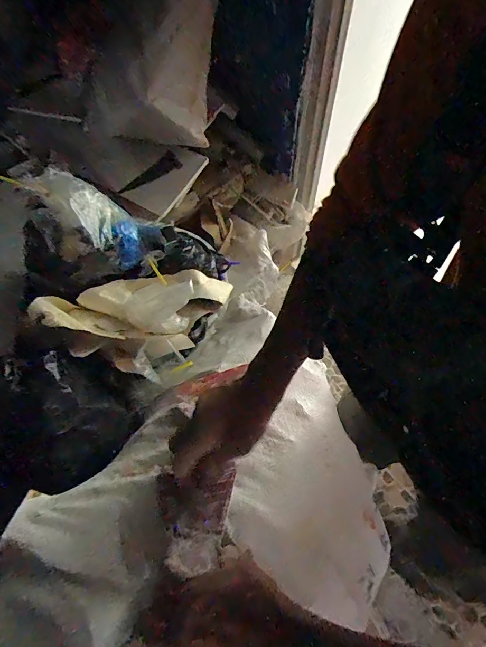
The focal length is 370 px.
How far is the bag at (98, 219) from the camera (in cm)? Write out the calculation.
Edge pixels: (44, 170), (156, 259)
True size: about 29.5 cm
Apparent size = sqrt((156 - 44)^2 + (259 - 170)^2) = 143 px
Distance from the camera = focal length * true size / apparent size = 370 * 29.5 / 143 = 76.3 cm
